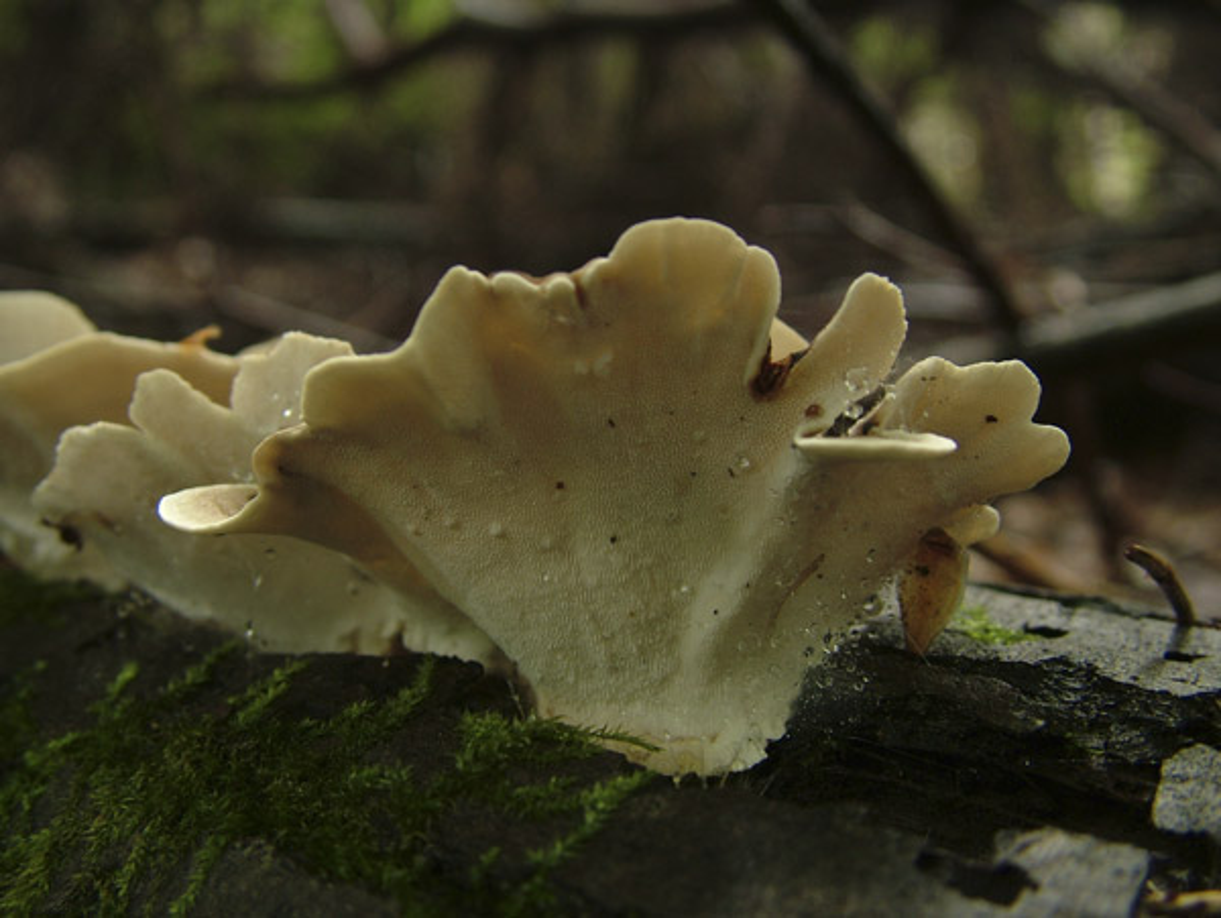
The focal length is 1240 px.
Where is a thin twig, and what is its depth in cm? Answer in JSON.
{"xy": [1163, 581], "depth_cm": 11.2}
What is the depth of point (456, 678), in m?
0.108
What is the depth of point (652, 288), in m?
0.088
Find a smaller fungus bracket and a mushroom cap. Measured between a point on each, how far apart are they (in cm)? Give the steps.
Smaller fungus bracket: pixel (233, 566), depth ≈ 11.6 cm
Mushroom cap: pixel (644, 477), depth ≈ 9.6 cm
Offset in the image plane ≈ 3.9 cm
Depth offset = 11.6 - 9.6 = 2.0 cm
Total distance = sqrt(offset in the image plane^2 + depth offset^2) = sqrt(3.9^2 + 2.0^2) = 4.4 cm
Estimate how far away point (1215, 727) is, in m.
0.096
